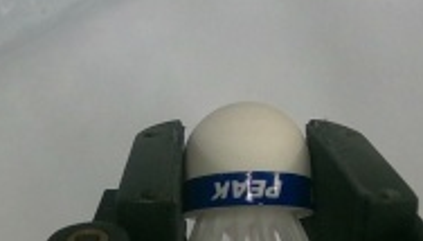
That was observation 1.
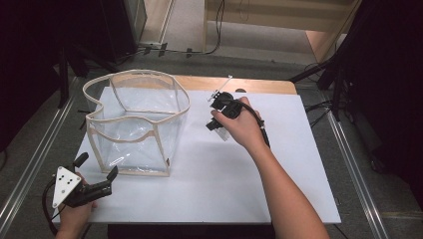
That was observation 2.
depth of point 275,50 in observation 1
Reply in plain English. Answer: It's about 21.0 cm away.
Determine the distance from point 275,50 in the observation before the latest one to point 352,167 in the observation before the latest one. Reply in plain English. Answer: Roughly 12.7 cm.
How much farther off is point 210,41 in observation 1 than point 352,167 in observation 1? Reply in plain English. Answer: Approximately 12.5 cm.
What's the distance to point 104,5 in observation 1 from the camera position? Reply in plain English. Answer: About 22.2 cm.
